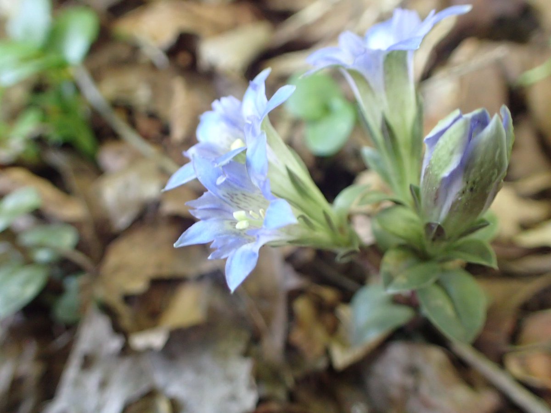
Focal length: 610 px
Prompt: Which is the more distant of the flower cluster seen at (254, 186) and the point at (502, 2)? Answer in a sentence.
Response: That would be the point at (502, 2).

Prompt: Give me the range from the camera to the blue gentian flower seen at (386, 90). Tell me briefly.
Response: About 10.9 centimeters from the camera.

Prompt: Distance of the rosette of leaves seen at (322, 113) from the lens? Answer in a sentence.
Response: It's about 15.9 centimeters away.

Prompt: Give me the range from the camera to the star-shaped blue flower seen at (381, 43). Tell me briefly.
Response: About 11.4 centimeters.

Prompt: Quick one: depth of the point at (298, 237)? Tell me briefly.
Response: Depth: 10.4 centimeters.

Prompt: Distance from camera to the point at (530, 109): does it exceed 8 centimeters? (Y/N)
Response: Y.

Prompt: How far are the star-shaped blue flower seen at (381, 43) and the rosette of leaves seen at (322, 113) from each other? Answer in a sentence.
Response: That's roughly 4.6 centimeters.

